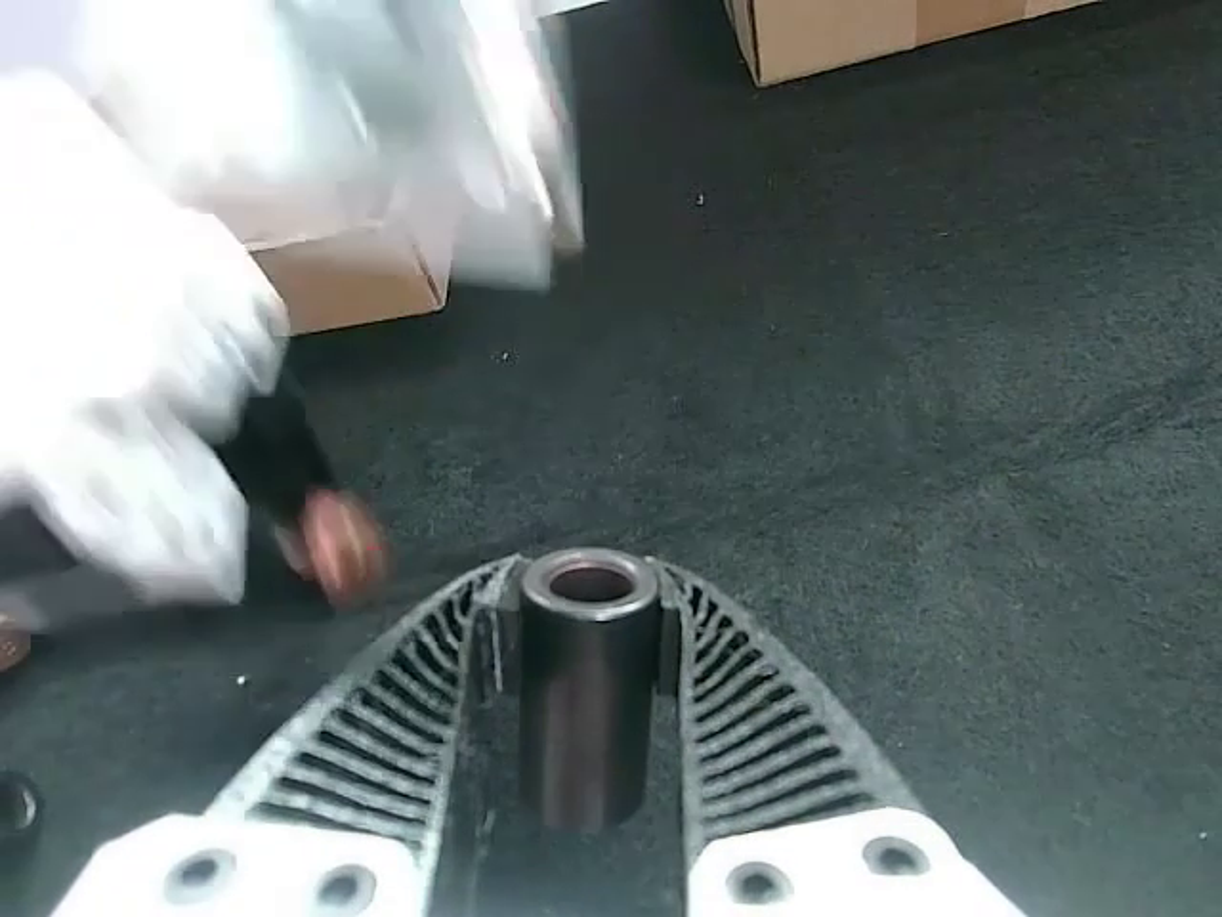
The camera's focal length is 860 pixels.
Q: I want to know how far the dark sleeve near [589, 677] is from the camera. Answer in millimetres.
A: 120 mm
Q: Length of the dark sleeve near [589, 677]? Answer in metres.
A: 0.042 m
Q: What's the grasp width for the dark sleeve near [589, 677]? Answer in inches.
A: 0.7 in
